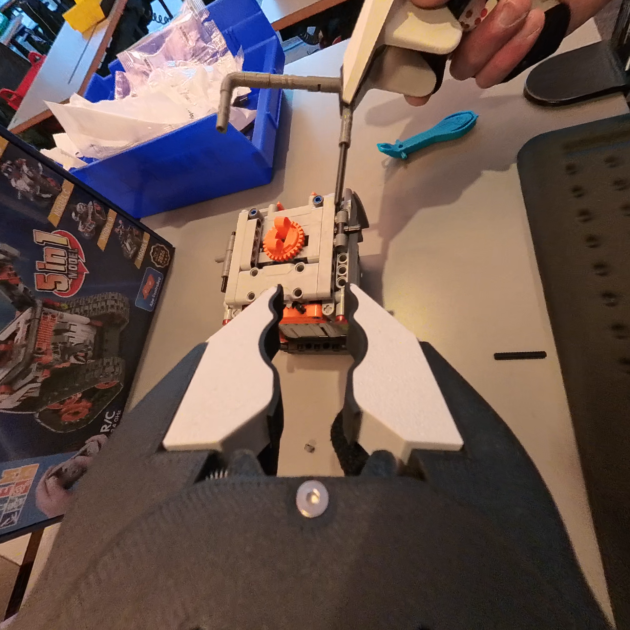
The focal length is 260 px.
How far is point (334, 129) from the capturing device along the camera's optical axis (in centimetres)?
33.3

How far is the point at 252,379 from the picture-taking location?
7.9 cm

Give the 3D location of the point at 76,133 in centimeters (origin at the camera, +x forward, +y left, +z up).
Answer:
(28.2, 25.4, 19.4)

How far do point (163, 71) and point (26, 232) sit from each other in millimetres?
254

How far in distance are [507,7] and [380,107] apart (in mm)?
176

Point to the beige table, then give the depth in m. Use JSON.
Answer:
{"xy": [443, 272], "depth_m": 0.233}

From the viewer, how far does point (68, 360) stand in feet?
0.842

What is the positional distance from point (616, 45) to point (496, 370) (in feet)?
1.132

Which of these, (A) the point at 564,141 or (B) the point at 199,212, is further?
(B) the point at 199,212

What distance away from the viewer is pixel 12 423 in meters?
0.222

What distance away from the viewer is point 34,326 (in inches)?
9.15

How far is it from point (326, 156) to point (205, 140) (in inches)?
5.43

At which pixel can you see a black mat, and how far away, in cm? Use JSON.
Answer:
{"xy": [579, 306], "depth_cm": 17.8}

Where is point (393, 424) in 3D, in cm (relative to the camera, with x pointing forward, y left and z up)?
(6.6, -2.0, -2.7)

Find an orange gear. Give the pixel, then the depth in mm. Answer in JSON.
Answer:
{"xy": [283, 240], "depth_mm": 177}

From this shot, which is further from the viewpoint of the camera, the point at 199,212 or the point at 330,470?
the point at 199,212

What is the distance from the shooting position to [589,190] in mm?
195

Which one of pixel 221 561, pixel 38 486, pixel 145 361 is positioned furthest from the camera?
pixel 145 361

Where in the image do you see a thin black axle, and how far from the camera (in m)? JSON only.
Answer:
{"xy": [339, 170], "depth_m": 0.167}

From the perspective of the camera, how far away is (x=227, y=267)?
18.4 cm

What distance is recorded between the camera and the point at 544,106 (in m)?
0.246

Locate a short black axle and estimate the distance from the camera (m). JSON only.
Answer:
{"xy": [519, 355], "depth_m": 0.192}
